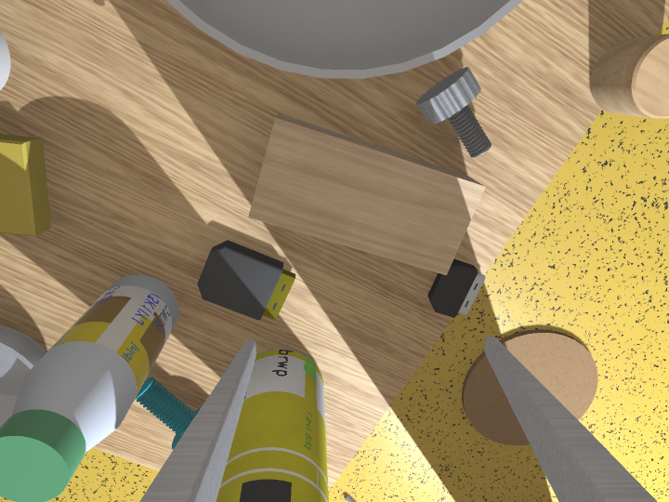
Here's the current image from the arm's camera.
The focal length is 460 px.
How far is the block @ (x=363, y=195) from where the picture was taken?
That's 22.4cm.
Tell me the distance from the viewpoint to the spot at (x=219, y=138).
Somewhere near 23.7cm.
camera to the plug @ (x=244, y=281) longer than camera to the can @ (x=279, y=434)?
yes
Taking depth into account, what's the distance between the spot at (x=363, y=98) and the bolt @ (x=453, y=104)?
Around 4.8cm, point to point.
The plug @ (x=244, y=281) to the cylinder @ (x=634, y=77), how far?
I'd say 21.0cm.
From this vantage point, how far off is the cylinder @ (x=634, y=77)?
20.4cm.
